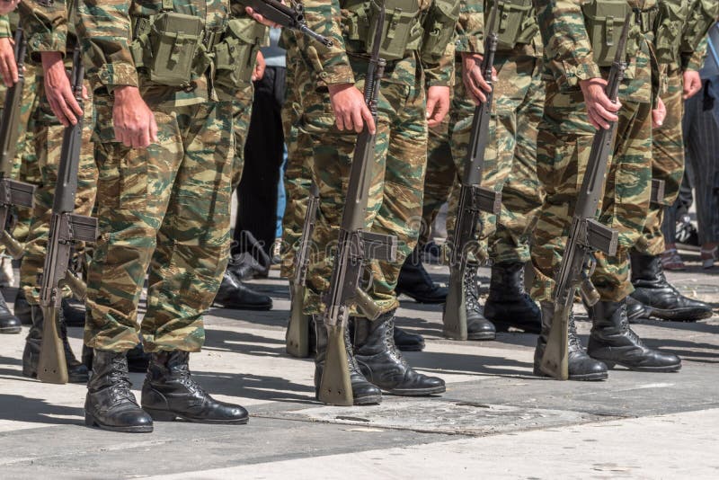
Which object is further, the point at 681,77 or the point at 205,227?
the point at 681,77

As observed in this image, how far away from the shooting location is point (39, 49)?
11102mm

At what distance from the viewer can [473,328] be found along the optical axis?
47.2 feet

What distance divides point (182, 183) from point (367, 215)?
114 centimetres

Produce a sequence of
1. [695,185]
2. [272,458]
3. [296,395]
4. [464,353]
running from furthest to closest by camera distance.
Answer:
1. [695,185]
2. [464,353]
3. [296,395]
4. [272,458]

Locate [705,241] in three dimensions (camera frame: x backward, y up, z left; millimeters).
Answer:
(-20687, -9, -2384)

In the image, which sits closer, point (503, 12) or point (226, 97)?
point (226, 97)

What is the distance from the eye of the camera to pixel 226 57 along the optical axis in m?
9.66

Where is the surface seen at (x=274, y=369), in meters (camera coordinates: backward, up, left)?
(-12.20, -0.53, 0.35)

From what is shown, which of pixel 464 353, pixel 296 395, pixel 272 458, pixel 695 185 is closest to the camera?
pixel 272 458

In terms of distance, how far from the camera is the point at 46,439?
8.97 metres

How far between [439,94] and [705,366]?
79.7 inches

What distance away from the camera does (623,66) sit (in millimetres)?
11781

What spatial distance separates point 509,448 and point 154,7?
174cm

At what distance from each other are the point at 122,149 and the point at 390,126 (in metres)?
1.73

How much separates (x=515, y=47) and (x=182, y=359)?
16.4ft

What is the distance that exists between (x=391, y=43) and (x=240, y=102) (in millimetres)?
2518

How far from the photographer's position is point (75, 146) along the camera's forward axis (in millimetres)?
11000

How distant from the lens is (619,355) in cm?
1262

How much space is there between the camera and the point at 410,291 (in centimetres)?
1686

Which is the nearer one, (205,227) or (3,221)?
(205,227)

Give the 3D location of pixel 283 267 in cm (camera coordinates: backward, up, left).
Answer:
(-1374, -13, 35)

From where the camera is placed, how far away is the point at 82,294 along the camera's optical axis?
418 inches
